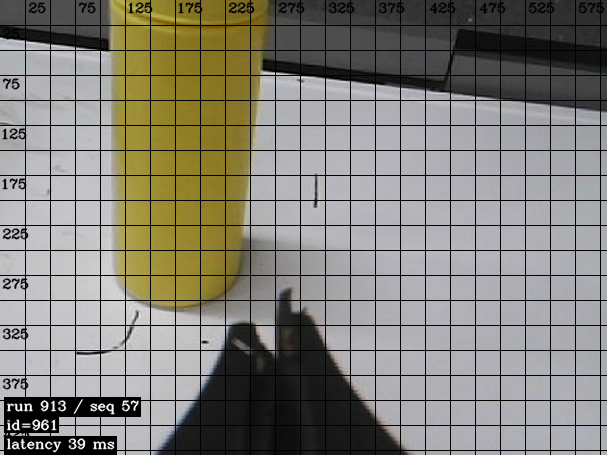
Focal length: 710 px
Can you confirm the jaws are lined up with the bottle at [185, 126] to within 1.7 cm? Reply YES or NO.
NO.
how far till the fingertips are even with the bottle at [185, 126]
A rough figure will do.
Roughly 17 cm.
